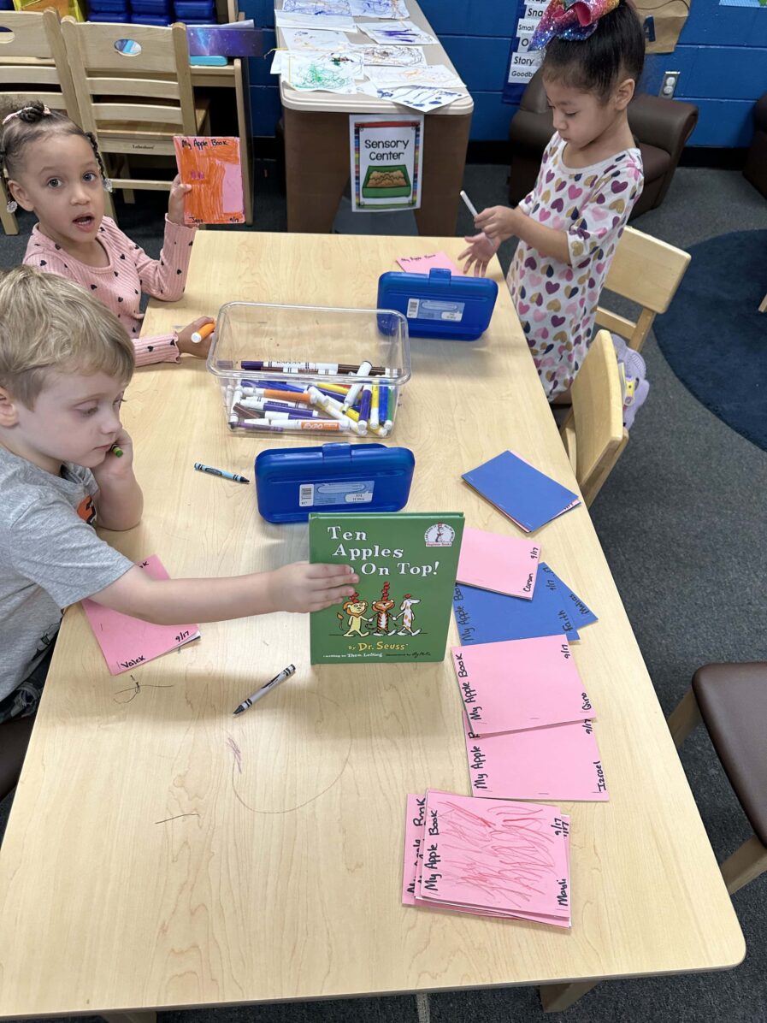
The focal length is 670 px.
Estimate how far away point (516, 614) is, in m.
1.003
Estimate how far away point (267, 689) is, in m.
0.899
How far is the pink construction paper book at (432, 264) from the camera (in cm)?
169.7
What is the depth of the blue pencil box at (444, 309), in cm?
143.9
